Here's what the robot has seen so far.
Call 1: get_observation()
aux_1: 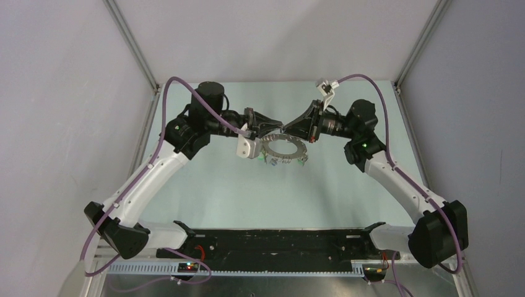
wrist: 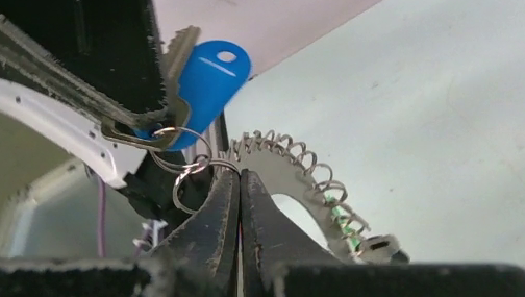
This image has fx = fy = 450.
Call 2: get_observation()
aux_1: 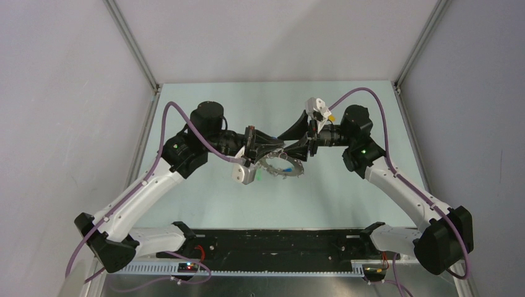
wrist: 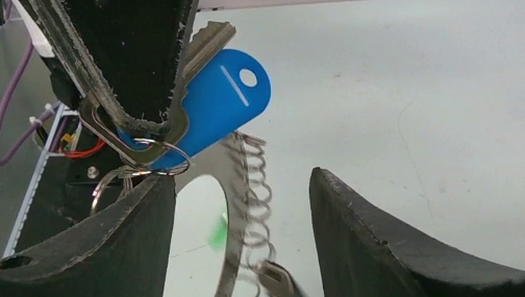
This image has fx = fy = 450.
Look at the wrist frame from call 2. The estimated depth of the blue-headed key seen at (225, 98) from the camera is 12.1 centimetres.
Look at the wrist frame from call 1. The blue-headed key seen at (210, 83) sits 14.0 centimetres from the camera.
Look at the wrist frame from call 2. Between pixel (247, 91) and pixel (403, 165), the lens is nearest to pixel (247, 91).
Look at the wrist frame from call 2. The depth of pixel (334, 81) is 61.7 centimetres.
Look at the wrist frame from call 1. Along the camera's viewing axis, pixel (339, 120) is 62.3 centimetres out.
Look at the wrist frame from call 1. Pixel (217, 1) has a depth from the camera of 75.7 centimetres.
